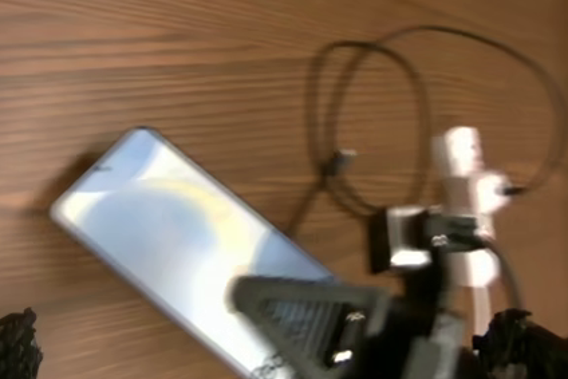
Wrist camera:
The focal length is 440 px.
How far forward is the phone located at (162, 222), measured from the fingertips along where the gripper points, in centimetres? Just the number.

14

Sideways distance, fingertips to the phone, in centimetres? Just the number. Count right as positive.

-5

